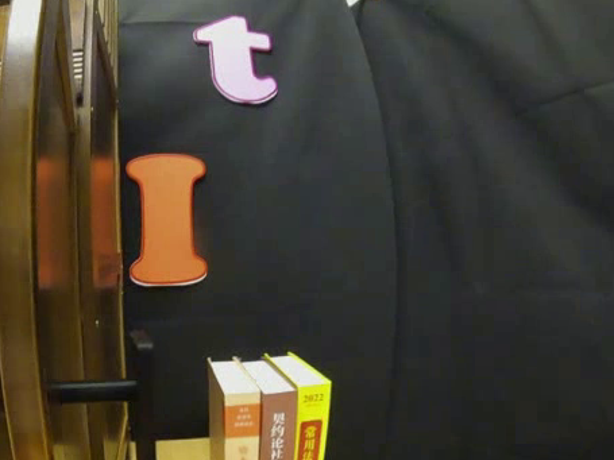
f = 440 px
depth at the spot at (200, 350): 89cm
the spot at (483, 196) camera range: 87cm
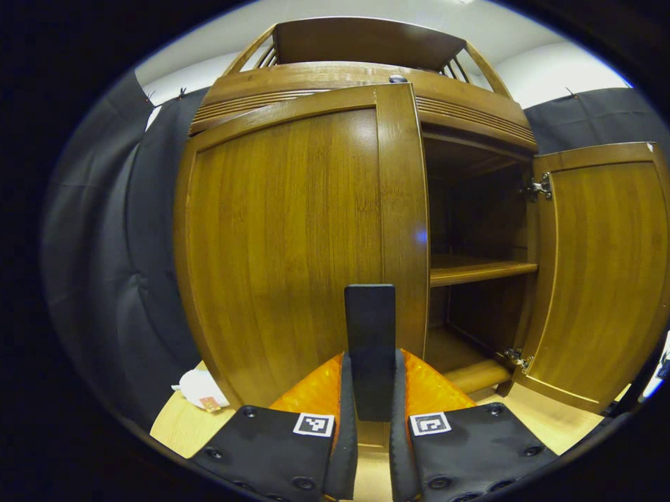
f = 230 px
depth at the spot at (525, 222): 29cm
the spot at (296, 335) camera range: 19cm
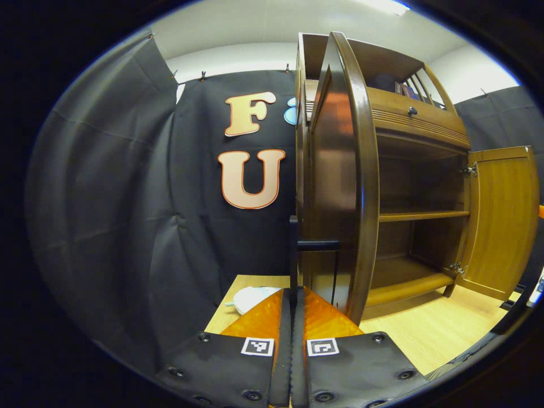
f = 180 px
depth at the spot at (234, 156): 67cm
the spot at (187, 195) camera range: 72cm
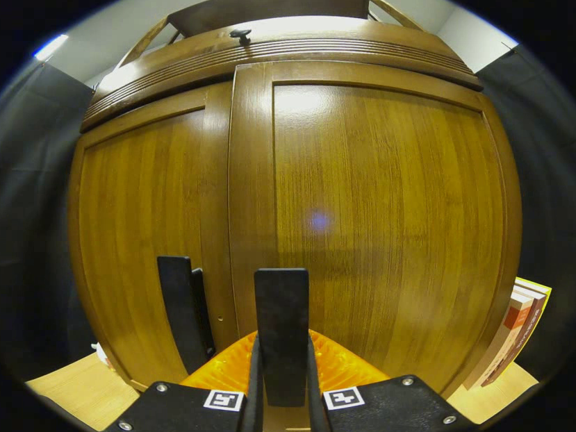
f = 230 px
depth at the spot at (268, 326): 12cm
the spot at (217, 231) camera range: 18cm
